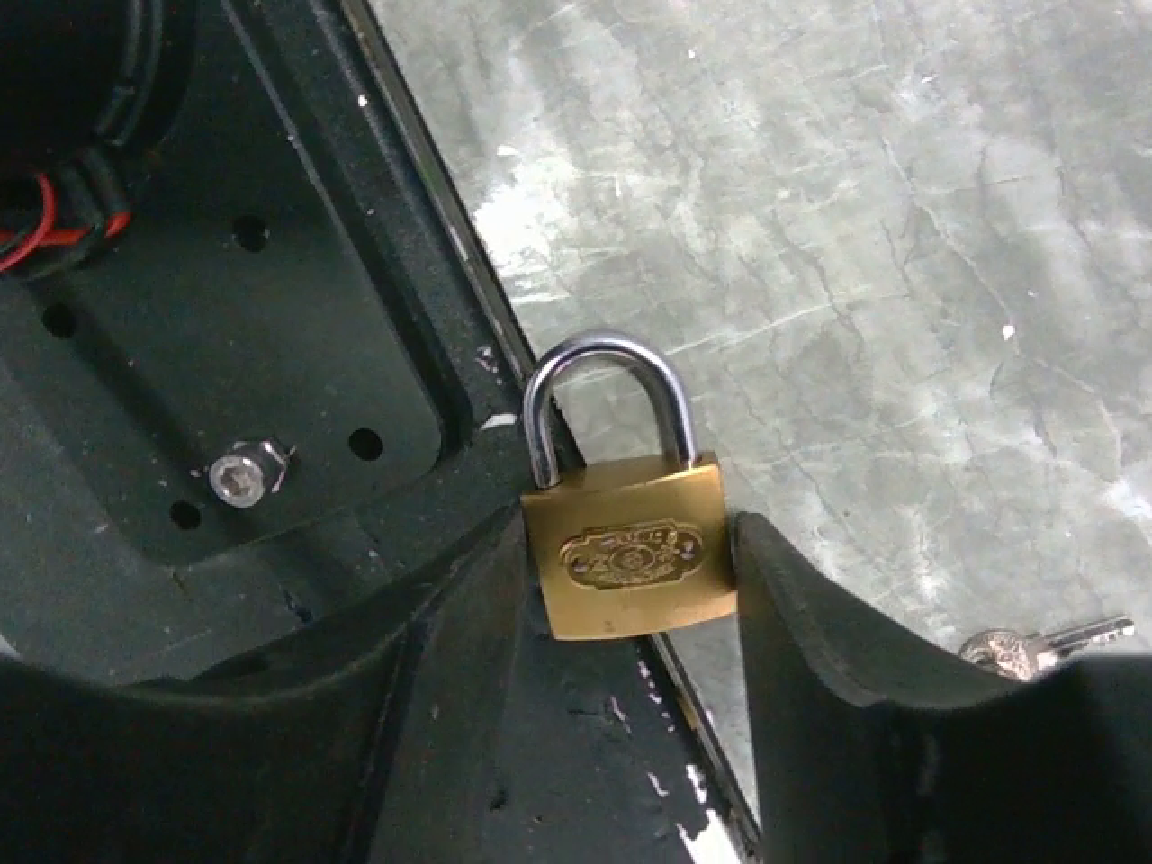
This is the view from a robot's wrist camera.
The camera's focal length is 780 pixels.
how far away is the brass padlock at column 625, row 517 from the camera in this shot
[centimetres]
14cm
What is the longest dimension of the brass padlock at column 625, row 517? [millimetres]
57mm
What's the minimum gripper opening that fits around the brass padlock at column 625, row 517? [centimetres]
4cm
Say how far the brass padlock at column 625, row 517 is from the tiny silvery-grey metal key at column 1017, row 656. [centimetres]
9cm
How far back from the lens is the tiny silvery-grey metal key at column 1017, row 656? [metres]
0.16m
